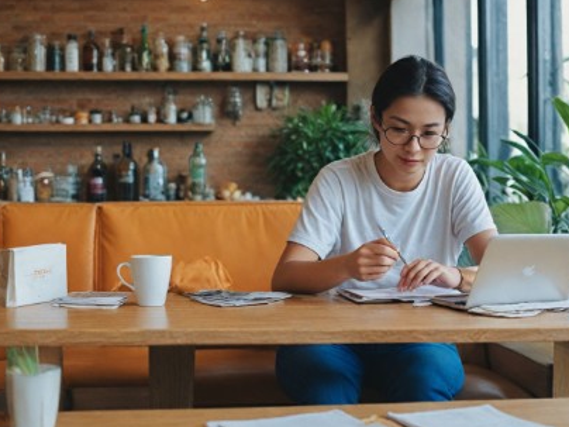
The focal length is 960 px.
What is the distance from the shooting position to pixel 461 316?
181cm

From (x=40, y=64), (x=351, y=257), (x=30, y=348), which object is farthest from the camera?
(x=40, y=64)

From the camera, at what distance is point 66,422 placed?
1.42 metres

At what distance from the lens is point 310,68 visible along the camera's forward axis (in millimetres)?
6819

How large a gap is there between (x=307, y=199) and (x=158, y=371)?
535 mm

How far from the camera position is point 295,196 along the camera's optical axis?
6.43m

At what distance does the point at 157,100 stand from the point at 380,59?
1620mm

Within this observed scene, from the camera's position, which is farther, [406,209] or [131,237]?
[131,237]

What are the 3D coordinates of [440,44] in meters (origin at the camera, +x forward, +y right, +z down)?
(6.09, 1.00, -1.08)

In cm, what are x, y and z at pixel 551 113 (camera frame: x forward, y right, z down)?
(427, 120, -45)

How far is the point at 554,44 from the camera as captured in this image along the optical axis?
4.21m

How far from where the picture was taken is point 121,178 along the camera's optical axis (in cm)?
657

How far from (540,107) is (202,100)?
3.01m

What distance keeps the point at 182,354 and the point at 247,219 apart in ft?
3.35

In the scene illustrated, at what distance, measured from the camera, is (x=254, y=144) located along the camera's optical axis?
6.91 meters

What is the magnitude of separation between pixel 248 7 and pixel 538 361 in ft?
16.2

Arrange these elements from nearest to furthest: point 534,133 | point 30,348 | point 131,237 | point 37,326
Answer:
point 30,348 < point 37,326 < point 131,237 < point 534,133

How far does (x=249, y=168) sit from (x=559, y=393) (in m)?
5.06

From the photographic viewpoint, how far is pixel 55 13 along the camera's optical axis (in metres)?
6.83

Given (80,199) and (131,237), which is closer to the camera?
(131,237)

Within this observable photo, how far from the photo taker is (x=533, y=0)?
435 cm

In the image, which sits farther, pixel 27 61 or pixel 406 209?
pixel 27 61

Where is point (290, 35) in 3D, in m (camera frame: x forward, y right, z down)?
(6.94, 0.05, -1.29)
